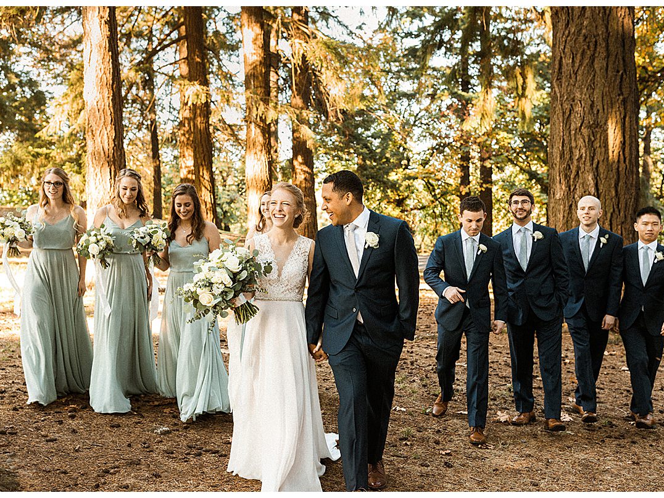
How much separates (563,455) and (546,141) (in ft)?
55.2

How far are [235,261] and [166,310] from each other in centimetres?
240

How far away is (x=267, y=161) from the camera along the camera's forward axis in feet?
46.3

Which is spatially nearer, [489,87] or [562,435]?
[562,435]

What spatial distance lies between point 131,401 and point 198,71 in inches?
398

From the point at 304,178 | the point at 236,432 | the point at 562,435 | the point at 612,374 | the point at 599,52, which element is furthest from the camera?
the point at 304,178

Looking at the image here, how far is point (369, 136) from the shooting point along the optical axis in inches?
907

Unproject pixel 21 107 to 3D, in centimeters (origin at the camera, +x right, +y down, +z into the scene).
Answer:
(-1186, -540, 2533)

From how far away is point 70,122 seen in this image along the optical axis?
1571cm

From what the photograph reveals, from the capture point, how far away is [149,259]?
254 inches

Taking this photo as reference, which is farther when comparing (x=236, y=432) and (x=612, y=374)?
(x=612, y=374)

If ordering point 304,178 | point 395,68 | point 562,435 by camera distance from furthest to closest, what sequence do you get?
1. point 395,68
2. point 304,178
3. point 562,435

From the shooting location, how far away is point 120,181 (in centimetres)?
647

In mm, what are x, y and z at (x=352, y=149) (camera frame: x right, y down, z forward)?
(709, -3407, 22653)

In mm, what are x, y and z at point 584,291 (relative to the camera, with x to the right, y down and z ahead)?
(2454, 414, 6420)

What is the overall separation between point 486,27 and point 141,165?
12.1 metres

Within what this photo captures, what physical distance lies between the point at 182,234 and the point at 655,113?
59.3ft

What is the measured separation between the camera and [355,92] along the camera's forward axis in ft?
48.1

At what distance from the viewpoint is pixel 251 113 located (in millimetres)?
13799

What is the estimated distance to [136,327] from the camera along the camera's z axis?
6.60 metres

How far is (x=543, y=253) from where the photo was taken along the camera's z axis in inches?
237

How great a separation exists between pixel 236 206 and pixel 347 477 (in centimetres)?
2773

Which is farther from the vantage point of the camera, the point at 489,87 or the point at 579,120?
the point at 489,87
